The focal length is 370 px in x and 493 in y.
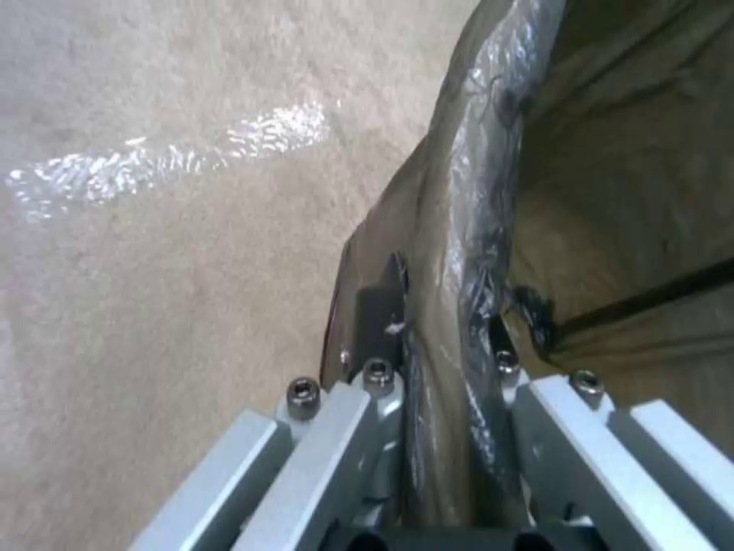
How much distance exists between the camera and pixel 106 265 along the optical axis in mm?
349

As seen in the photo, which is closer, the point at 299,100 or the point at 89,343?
the point at 89,343

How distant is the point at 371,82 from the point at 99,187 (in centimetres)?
36.6

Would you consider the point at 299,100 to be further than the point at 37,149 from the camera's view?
Yes

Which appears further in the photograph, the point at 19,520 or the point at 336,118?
the point at 336,118

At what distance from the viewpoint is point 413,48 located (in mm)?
610

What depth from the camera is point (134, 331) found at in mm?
340

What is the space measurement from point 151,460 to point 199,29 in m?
0.381

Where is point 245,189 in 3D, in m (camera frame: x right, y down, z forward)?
(-0.138, -0.082, 0.428)

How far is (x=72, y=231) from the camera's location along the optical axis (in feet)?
1.135

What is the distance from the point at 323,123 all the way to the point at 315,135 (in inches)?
0.84

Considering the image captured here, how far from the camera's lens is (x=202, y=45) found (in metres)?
0.457

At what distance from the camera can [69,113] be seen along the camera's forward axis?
14.69 inches

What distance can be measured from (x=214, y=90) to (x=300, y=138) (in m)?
0.110

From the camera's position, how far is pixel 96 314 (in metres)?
0.334

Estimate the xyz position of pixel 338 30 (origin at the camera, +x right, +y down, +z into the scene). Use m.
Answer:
(-0.040, -0.286, 0.554)

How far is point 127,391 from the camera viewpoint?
323 millimetres

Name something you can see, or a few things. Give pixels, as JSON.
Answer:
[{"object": "trash can", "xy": [452, 252]}]
